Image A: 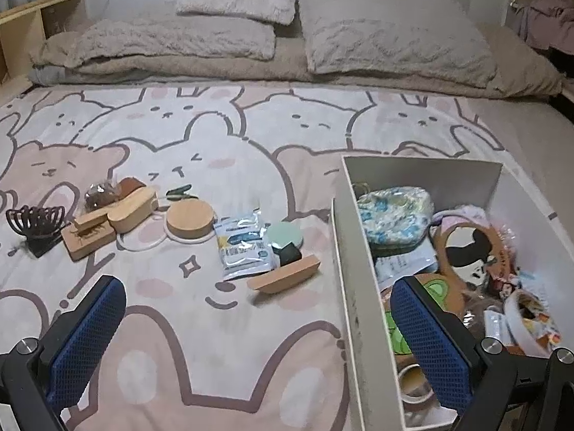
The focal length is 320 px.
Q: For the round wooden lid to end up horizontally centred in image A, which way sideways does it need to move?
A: Right
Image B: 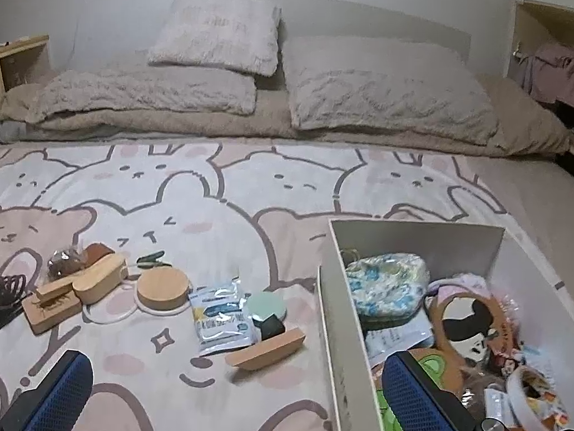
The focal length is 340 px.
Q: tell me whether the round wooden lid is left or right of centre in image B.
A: Left
